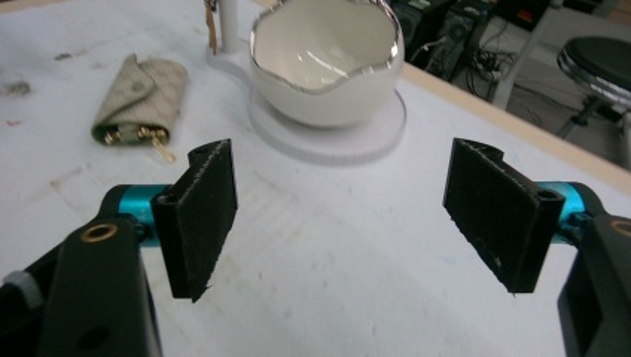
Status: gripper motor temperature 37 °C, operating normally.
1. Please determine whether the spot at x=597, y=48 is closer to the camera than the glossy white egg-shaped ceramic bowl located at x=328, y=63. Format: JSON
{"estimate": false}
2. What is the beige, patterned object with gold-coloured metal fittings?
It appears to be a small pouch or key case.
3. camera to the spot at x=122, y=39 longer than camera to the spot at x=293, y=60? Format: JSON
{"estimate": true}
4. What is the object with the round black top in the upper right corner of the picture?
It appears to be a stool with a padded seat.
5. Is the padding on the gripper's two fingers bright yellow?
No, it is black.
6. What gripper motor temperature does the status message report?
The reported gripper motor temperature is 37 °C.
